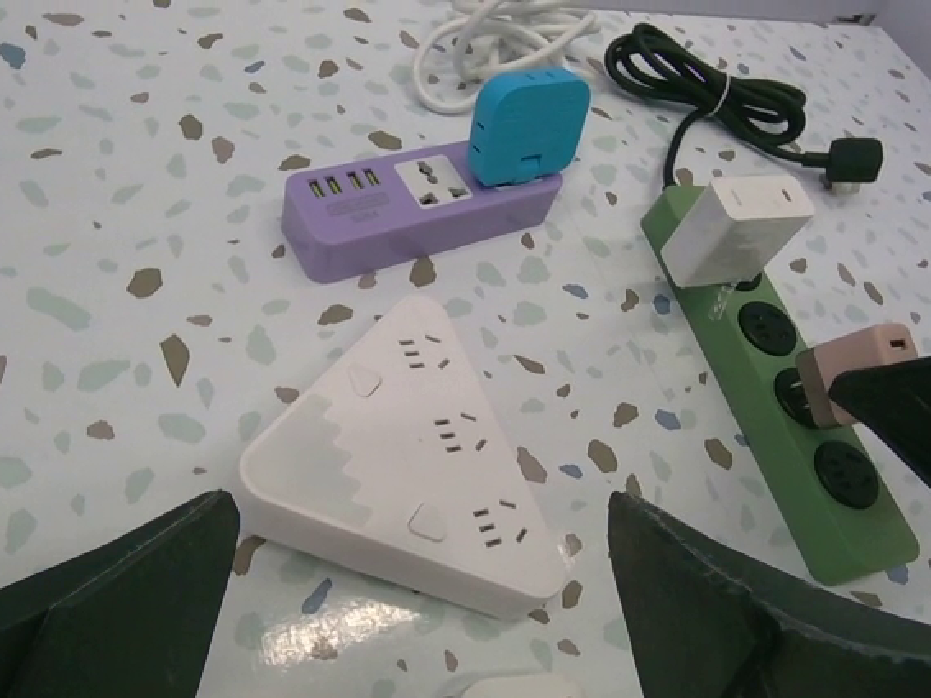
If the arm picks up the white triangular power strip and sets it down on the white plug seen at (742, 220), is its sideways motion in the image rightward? yes
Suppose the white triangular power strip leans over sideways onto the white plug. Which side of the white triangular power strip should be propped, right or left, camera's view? right
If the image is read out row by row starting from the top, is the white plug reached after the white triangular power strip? no
